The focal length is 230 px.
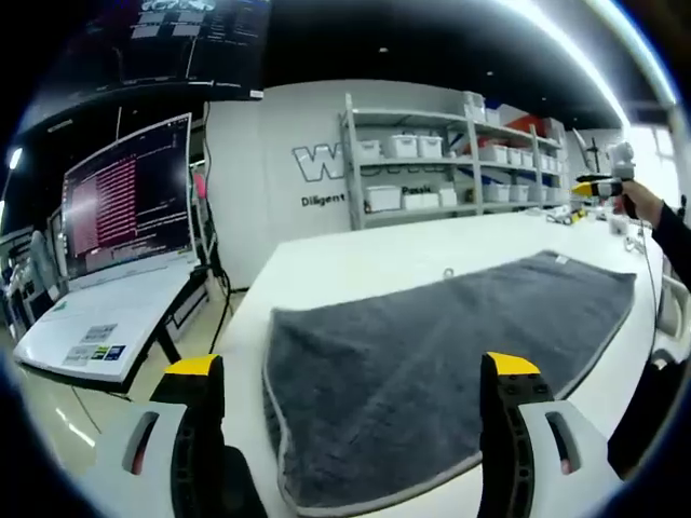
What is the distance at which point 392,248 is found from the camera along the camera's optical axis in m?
0.728

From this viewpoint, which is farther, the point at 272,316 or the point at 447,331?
the point at 272,316

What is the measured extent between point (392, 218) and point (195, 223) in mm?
2418

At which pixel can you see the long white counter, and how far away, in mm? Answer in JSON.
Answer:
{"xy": [356, 264], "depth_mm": 615}

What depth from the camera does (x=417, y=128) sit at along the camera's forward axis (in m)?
2.662

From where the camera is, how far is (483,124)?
221.8cm

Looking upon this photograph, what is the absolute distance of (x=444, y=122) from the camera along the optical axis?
2.333 m

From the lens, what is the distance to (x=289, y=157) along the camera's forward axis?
2510mm

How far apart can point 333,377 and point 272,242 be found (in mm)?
2551

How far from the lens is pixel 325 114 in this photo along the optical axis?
2473mm

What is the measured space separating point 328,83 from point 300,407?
328.7 cm

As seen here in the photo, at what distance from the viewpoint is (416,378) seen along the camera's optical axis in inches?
8.11

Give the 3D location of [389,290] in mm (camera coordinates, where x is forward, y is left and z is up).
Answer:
(427, -76, -62)

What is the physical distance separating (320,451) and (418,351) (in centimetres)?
16.3

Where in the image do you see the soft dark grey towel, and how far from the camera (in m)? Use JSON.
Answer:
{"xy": [432, 357], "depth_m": 0.232}

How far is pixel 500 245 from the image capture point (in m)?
0.612

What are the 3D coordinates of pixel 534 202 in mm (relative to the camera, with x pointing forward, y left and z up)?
(2739, -3032, 912)

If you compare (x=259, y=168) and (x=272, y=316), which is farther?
(x=259, y=168)

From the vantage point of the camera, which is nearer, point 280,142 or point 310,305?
point 310,305
